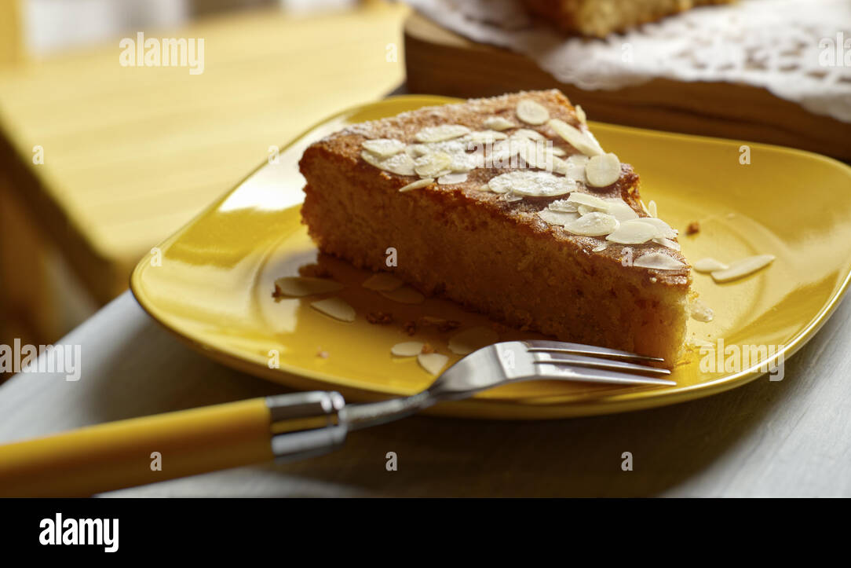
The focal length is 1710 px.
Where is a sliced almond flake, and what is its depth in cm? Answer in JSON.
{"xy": [531, 184], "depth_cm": 45.7}
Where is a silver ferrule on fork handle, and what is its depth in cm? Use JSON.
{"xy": [306, 424], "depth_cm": 37.0}
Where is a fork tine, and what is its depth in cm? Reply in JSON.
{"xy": [586, 350], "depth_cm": 40.8}
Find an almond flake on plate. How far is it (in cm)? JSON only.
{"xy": [305, 286], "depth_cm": 45.1}
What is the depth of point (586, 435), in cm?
41.2
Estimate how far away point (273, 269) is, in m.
0.459
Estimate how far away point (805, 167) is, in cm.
49.0
